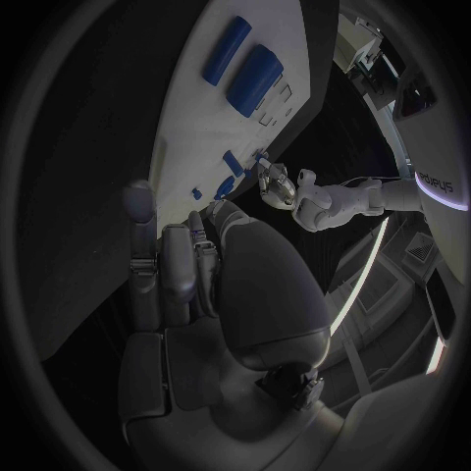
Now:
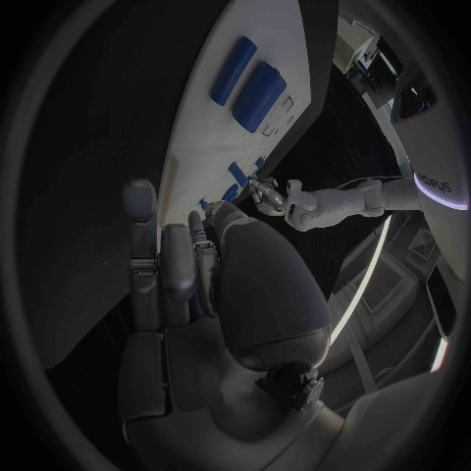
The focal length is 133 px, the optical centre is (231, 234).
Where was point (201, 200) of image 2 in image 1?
[194, 189]
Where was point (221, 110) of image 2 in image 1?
[214, 91]
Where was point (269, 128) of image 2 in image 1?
[266, 116]
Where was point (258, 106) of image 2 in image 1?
[253, 89]
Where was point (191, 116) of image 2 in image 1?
[182, 95]
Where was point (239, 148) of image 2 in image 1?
[235, 137]
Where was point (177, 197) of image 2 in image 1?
[167, 184]
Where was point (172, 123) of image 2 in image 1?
[161, 102]
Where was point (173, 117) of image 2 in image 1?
[162, 96]
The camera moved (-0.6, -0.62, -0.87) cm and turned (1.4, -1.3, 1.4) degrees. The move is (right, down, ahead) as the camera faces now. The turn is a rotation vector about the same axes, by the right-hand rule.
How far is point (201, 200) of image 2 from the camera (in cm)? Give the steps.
Same point in image 1: (194, 189)
Lens distortion: too large to triangulate
Estimated depth: about 21.7 cm
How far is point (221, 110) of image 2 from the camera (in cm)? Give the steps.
Same point in image 1: (214, 91)
Lens distortion: too large to triangulate
Estimated depth: about 10.6 cm
